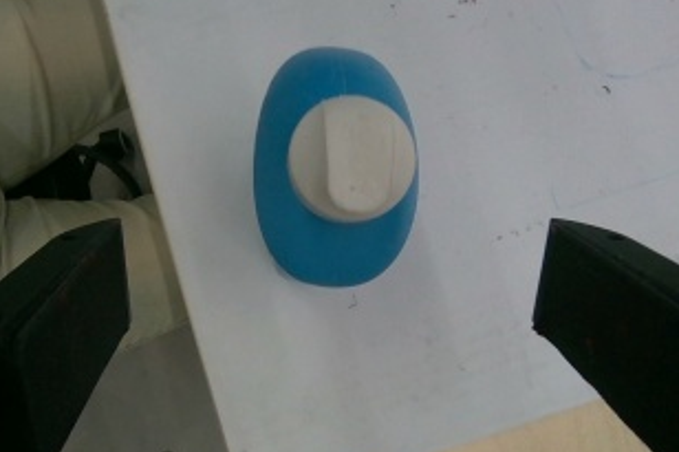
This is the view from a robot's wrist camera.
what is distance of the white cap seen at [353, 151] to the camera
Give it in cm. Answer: roughly 11.4 centimetres
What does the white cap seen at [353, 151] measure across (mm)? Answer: roughly 31 millimetres
